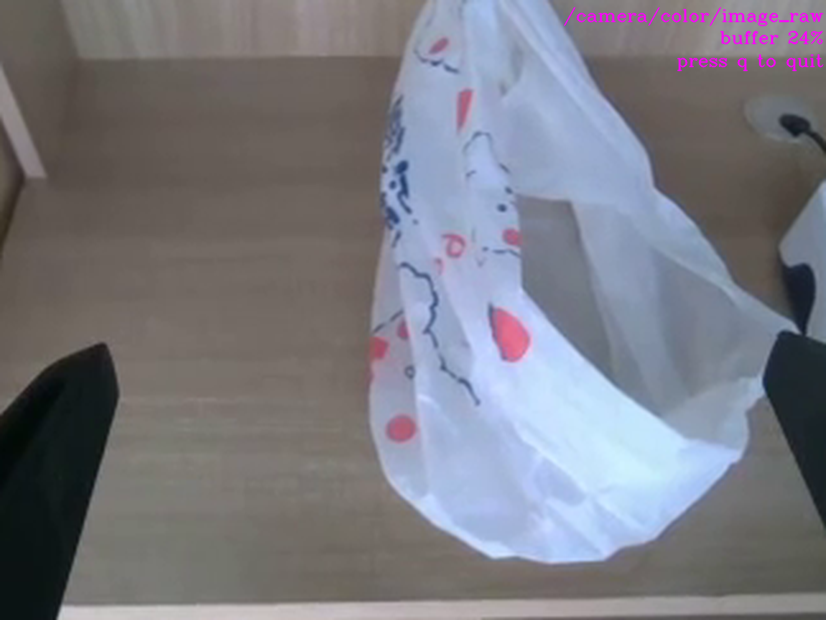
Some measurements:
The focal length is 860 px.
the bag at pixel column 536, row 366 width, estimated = 11.0 in
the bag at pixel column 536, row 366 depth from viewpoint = 15.8 in
